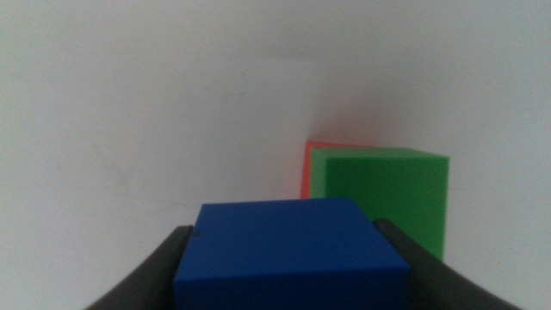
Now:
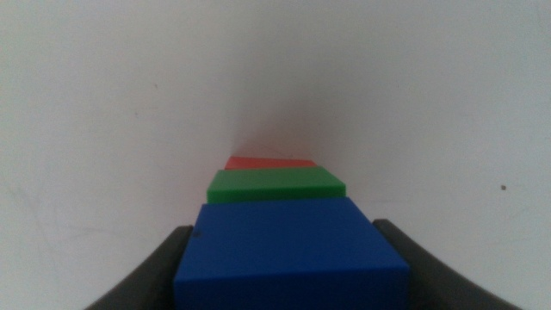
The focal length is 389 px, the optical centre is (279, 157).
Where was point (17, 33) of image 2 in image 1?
[119, 20]
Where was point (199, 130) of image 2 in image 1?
[279, 115]
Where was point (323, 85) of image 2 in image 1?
[396, 77]
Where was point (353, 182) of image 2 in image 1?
hidden
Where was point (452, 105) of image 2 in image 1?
[517, 100]
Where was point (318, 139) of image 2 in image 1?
[390, 128]
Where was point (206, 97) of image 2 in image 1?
[287, 85]
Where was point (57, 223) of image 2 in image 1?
[145, 196]
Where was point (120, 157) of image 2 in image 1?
[207, 137]
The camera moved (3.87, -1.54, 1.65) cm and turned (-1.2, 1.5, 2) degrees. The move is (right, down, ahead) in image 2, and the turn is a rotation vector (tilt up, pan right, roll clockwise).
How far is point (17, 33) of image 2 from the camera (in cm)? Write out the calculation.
Same point in image 1: (119, 20)
Lens distortion: small
With the camera's turn undone = (119, 20) rotated by (1.2, -1.5, -2) degrees = (101, 15)
Parallax in x = 101 - 17 = 84 px
Pixels from centre = 101 - 279 = -178 px
Depth = (focal length * move right - pixels from centre * move ahead) / parallax = (389 * 3.87 - (-178) * 1.65) / 84 = (1505.43 - (-293.7)) / 84 = 1799.13 / 84 = 21.4 cm
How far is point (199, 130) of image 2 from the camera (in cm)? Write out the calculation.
Same point in image 1: (279, 115)
Lens distortion: small
With the camera's turn undone = (279, 115) rotated by (1.2, -1.5, -2) degrees = (267, 107)
Parallax in x = 267 - 199 = 68 px
Pixels from centre = 267 - 279 = -12 px
Depth = (focal length * move right - pixels from centre * move ahead) / parallax = (389 * 3.87 - (-12) * 1.65) / 68 = (1505.43 - (-19.8)) / 68 = 1525.23 / 68 = 22.4 cm
